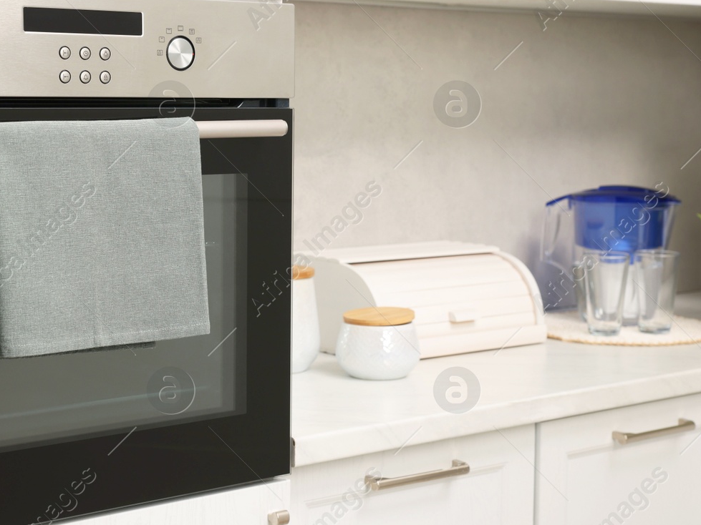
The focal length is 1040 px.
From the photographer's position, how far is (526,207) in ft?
7.21

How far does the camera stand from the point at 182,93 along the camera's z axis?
1.15 m

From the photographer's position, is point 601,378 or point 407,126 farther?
point 407,126

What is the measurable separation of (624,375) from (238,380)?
728 millimetres

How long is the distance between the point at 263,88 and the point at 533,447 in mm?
695

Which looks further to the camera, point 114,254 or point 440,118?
point 440,118

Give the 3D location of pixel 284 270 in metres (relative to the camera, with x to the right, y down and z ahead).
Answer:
(-0.08, 0.01, 1.24)

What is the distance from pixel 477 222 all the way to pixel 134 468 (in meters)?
1.13

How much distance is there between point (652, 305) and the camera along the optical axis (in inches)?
78.6

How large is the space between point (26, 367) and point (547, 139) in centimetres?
139

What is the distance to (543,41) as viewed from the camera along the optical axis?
2152 millimetres

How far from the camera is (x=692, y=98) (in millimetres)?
2458

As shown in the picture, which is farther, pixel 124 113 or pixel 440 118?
pixel 440 118

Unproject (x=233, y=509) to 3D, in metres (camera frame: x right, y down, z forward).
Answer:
(-0.14, 0.29, 1.23)

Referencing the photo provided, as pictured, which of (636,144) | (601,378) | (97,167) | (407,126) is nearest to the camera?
(97,167)

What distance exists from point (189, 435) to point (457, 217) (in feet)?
3.35

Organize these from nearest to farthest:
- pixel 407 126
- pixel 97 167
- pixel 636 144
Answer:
pixel 97 167 → pixel 407 126 → pixel 636 144

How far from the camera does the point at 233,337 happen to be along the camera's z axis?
1.22 metres

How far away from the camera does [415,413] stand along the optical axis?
1433 millimetres

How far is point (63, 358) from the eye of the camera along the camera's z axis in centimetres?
111

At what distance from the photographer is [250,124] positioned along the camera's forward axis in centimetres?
117

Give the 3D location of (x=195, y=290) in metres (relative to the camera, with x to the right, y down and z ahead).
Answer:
(-0.17, 0.03, 1.13)

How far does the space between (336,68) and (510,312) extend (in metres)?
0.54
